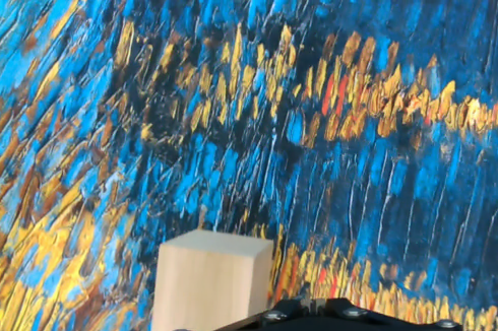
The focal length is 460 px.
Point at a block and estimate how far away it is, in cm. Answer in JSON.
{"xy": [214, 264], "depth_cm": 27.5}
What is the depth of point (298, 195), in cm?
32.6
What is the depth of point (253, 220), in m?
0.332
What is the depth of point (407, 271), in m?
0.321
